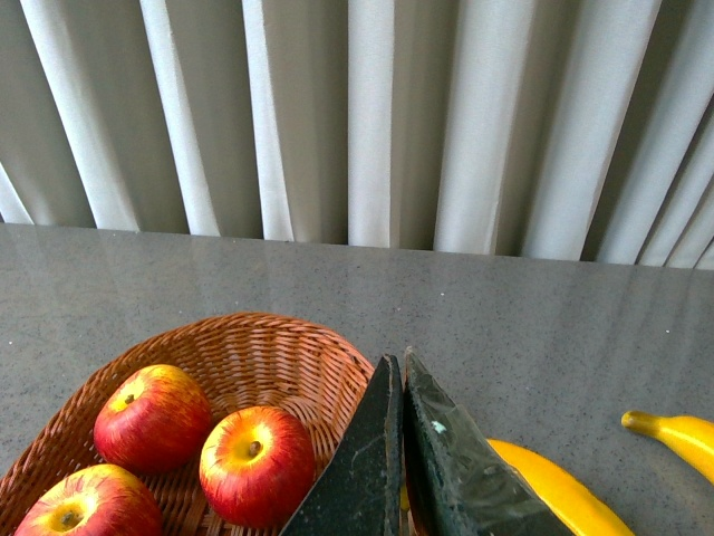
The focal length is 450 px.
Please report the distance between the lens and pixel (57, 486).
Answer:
26.0 cm
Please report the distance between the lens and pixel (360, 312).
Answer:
52.7 cm
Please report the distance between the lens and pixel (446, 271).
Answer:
61.1 cm
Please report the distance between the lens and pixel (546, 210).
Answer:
61.5 cm
